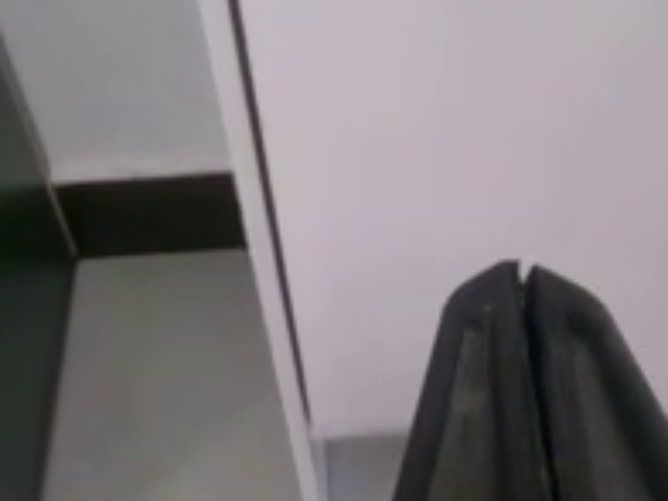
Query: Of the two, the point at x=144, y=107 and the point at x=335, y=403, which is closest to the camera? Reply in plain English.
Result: That would be the point at x=335, y=403.
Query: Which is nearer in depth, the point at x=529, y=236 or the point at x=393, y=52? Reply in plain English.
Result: I'd say the point at x=393, y=52.
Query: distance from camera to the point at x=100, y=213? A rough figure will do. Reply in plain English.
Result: Estimated at 77 cm.
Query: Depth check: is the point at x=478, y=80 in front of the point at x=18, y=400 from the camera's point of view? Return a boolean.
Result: True
